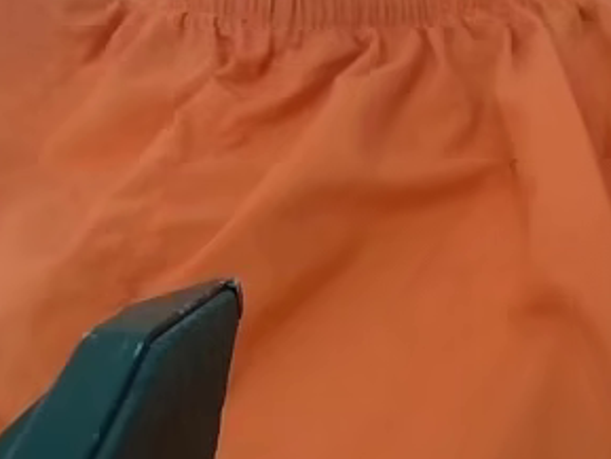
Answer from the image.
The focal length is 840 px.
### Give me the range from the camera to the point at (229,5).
approximately 27.1cm

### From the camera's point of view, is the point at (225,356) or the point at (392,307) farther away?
the point at (392,307)

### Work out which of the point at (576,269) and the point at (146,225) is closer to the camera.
the point at (576,269)

